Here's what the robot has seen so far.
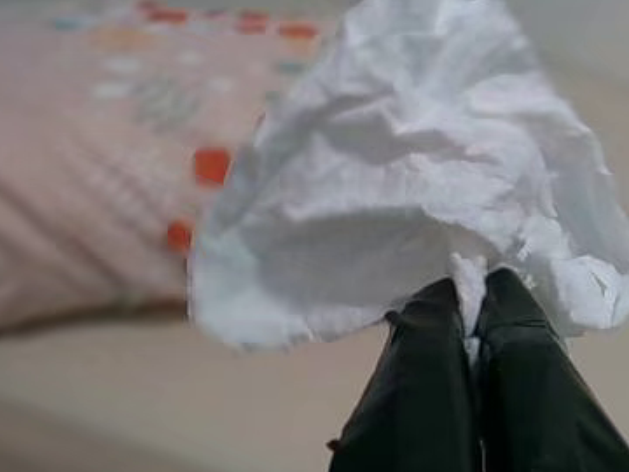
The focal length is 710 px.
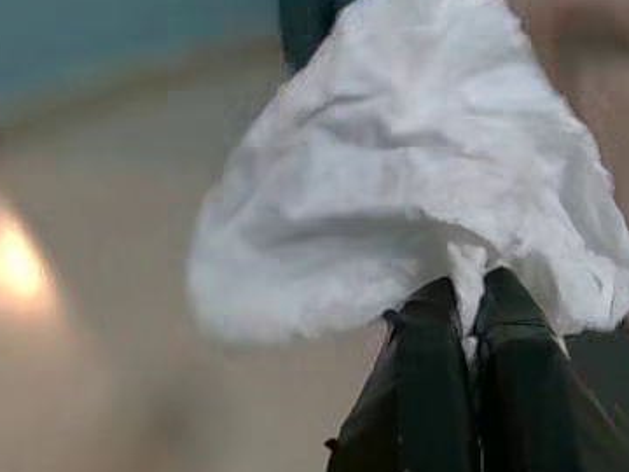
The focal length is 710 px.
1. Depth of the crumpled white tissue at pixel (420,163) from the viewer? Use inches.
4.4
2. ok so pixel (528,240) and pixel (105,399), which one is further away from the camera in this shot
pixel (105,399)
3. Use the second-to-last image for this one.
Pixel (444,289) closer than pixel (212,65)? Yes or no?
yes
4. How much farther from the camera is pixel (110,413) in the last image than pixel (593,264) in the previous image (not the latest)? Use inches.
29.2
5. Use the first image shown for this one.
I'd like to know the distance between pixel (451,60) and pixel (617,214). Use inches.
1.6
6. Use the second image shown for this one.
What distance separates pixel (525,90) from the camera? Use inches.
4.9
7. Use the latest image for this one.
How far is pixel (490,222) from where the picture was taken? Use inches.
4.2
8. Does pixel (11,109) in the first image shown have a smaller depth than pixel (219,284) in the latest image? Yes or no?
no
